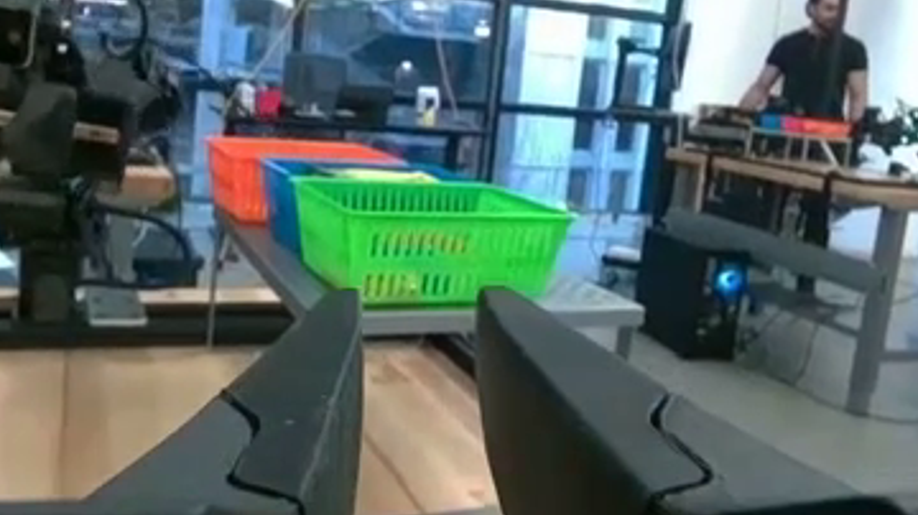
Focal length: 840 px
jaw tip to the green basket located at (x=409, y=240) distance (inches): 14.1
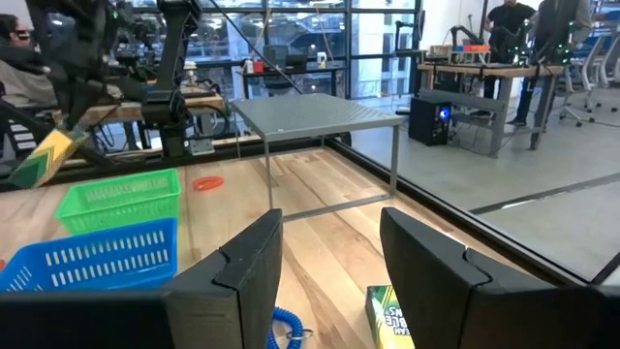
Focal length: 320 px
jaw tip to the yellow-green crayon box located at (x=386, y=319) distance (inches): 7.8
